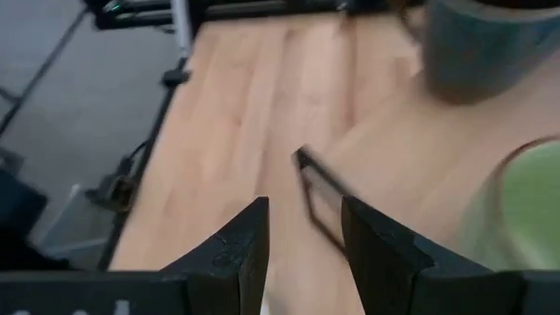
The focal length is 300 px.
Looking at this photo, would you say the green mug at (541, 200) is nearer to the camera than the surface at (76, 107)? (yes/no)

Yes.

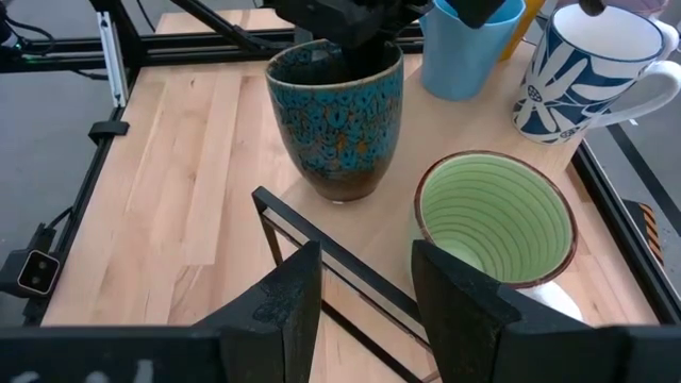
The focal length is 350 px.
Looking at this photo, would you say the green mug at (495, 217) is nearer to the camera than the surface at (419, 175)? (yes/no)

Yes.

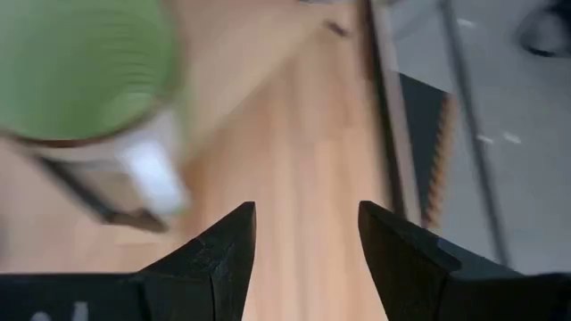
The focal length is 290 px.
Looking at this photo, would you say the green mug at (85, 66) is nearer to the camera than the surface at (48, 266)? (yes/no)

Yes.

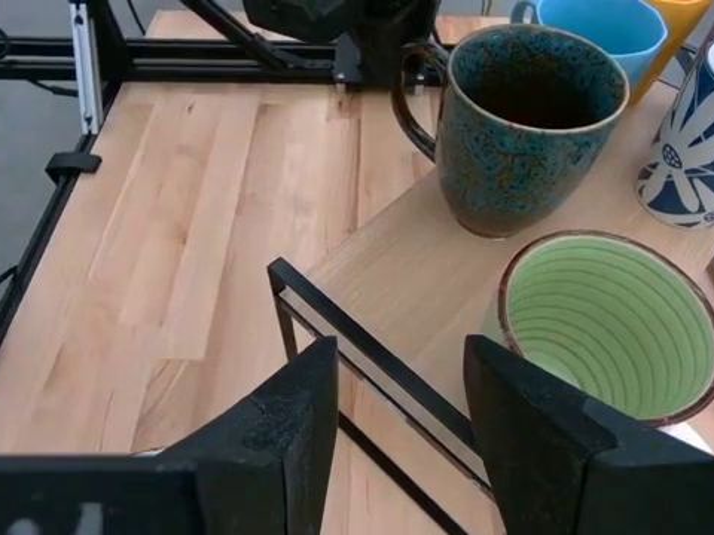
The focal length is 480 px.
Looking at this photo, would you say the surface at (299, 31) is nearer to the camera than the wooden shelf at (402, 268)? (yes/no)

Yes.

